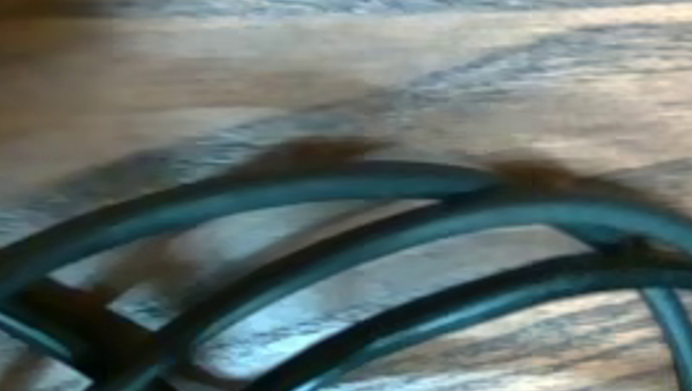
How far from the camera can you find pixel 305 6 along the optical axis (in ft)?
0.284

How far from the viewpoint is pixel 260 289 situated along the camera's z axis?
0.099 m

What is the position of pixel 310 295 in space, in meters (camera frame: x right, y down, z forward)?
(-0.004, 0.012, 0.103)

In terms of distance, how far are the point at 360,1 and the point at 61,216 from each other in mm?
38

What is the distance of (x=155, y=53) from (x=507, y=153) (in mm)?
41

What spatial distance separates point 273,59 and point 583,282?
4.9 cm

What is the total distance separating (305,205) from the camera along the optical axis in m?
0.097

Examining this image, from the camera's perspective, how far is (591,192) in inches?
4.07

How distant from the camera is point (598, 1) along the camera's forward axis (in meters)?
0.093

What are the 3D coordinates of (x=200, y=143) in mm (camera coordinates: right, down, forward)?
(-15, -5, 91)

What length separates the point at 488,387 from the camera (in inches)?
4.60

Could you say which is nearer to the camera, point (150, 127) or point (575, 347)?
point (150, 127)

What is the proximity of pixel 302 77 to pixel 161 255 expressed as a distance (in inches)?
1.01

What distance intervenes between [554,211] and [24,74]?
0.060 meters

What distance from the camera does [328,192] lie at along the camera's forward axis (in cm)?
9.6

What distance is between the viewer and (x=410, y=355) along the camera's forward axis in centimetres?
11.1

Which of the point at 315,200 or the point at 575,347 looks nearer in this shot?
the point at 315,200

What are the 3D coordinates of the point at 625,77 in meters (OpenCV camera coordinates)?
(0.032, -0.013, 0.098)

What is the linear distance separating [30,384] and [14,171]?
0.028 meters

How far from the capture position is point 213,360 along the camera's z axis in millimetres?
105
